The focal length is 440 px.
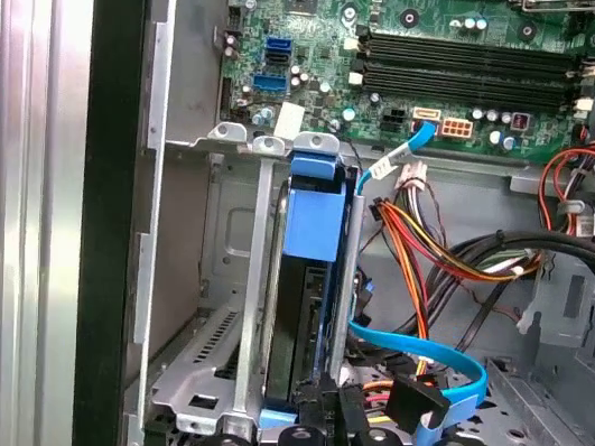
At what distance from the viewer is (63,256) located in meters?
0.353

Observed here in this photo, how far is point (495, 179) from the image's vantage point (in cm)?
31.2

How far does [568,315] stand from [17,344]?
415 millimetres

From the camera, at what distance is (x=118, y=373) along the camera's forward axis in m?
0.169

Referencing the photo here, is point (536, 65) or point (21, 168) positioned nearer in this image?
point (536, 65)

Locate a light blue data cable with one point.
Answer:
[453, 354]

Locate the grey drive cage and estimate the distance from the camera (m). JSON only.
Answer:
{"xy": [251, 298], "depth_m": 0.182}

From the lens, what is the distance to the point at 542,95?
289mm

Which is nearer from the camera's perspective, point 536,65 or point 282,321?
point 282,321

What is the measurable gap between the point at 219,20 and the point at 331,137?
0.567 ft

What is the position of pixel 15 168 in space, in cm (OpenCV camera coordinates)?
(-22.5, -4.3, 34.8)

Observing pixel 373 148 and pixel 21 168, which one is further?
pixel 21 168

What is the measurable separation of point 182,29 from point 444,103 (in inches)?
6.77

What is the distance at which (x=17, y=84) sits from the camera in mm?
340

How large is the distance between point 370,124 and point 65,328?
0.292 m

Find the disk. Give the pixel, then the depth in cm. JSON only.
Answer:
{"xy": [308, 287], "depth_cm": 18.1}

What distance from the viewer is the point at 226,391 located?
0.692 feet

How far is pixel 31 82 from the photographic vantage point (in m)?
0.339

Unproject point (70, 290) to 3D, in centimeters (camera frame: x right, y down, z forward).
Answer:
(-18.6, 5.5, 35.5)

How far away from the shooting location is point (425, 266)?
28.7 cm
